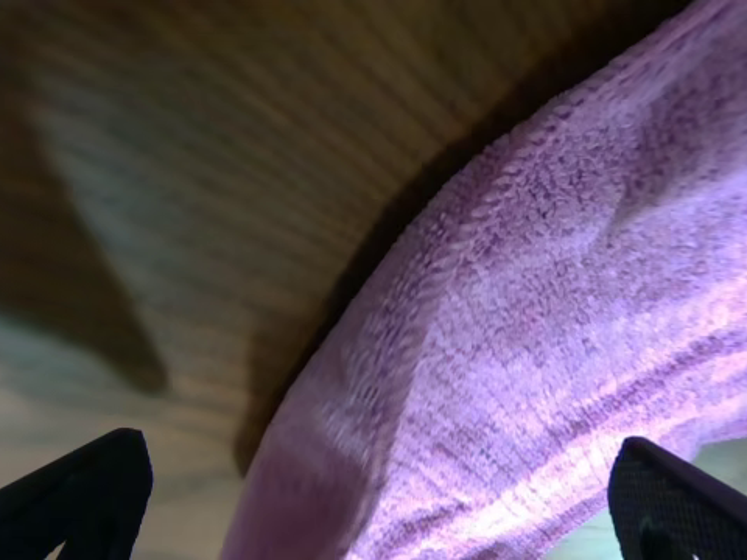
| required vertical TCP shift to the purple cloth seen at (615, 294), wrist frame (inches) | up 0.3 |
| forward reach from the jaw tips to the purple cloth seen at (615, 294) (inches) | 2.1 |
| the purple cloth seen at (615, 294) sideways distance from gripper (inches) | right 2.6 |
